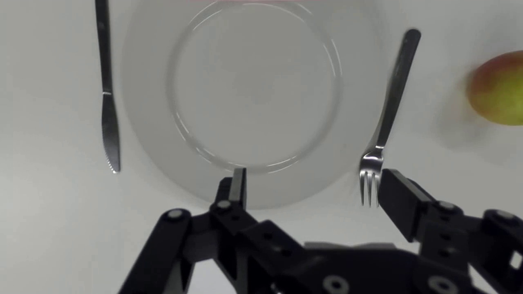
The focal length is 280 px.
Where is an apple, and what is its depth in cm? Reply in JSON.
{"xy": [498, 90], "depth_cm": 25.5}
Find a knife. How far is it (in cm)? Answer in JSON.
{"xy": [106, 85], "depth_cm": 29.7}
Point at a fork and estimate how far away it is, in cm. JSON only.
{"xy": [388, 116], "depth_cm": 31.1}
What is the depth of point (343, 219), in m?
0.341
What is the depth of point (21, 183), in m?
0.329
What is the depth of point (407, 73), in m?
0.299
